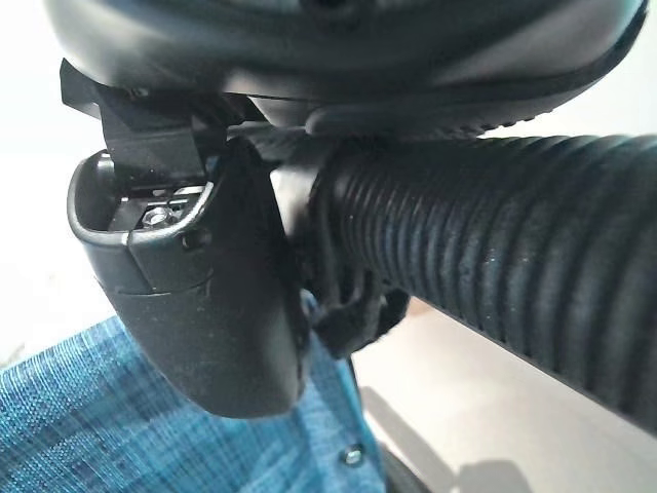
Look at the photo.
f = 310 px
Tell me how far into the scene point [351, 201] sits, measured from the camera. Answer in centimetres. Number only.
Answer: 6.8
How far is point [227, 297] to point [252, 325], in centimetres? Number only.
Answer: 1.1
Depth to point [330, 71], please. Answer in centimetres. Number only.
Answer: 4.6
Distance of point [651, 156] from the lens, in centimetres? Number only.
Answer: 3.7
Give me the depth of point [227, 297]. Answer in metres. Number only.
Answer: 0.064
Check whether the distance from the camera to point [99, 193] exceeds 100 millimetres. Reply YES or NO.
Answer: NO
